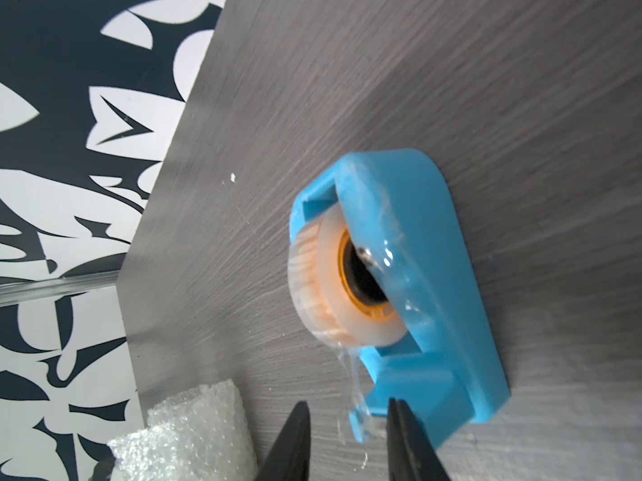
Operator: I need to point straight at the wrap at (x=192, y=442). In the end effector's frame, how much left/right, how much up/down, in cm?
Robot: left: 12.7 cm / down: 14.2 cm
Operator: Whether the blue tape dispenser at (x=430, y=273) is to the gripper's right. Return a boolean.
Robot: true
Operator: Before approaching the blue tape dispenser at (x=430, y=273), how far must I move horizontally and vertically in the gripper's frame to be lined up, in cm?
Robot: right: 2.3 cm / up: 3.4 cm
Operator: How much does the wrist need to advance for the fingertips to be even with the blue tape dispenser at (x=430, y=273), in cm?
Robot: approximately 2.3 cm
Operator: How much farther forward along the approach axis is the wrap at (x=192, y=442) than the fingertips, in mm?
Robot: approximately 78 mm
